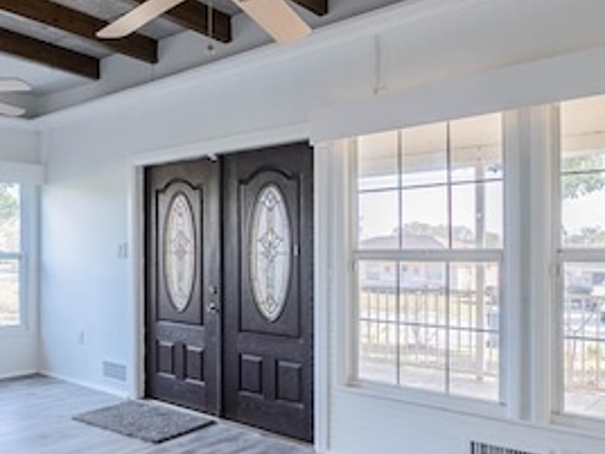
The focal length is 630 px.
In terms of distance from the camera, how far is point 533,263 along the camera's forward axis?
3.53m

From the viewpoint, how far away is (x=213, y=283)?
5.11 m

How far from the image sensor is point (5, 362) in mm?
6120

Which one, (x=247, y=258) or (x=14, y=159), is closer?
(x=247, y=258)

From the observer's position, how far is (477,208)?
380cm

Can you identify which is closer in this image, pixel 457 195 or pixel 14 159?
pixel 457 195

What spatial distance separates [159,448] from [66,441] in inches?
26.4

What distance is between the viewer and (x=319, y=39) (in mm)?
4210

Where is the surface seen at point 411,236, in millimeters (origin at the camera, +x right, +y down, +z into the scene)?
(641, 63, 4050)

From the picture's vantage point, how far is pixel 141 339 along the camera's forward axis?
18.2ft

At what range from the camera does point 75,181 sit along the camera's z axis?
20.2 feet

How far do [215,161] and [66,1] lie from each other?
1.63m

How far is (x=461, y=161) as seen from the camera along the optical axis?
3.86m

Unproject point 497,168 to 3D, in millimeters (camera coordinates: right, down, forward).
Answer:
(1046, -319, 3731)

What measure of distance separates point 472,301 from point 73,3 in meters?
3.43

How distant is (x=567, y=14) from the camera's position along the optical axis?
3478 mm

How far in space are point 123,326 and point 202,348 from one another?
38.1 inches

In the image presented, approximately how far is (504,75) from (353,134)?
0.92m

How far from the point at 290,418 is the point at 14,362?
3.35 metres

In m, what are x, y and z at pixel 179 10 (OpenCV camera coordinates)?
(-0.91, -1.55, 4.49)

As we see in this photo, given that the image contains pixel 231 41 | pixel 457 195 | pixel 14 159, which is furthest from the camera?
pixel 14 159

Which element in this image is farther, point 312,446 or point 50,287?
point 50,287

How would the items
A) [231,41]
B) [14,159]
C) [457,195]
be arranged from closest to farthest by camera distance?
[457,195], [231,41], [14,159]
